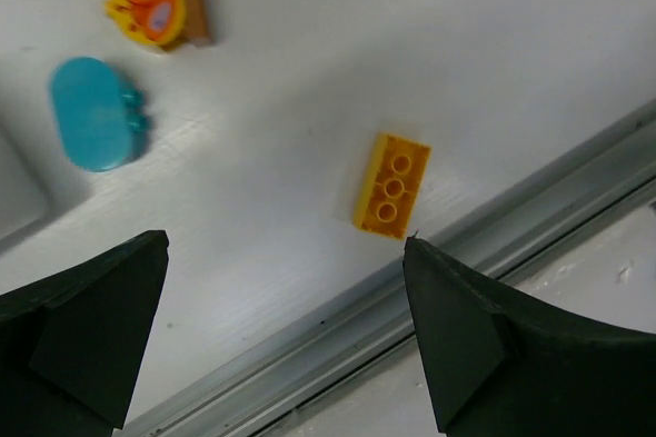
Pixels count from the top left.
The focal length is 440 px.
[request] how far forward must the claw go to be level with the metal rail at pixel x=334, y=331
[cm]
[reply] Close to 4.3cm.
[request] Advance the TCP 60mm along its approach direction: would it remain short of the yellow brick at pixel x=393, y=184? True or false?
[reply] True.
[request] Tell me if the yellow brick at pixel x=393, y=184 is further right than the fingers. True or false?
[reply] True.
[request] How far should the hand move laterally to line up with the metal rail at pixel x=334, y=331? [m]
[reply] It's 0.030m to the right.
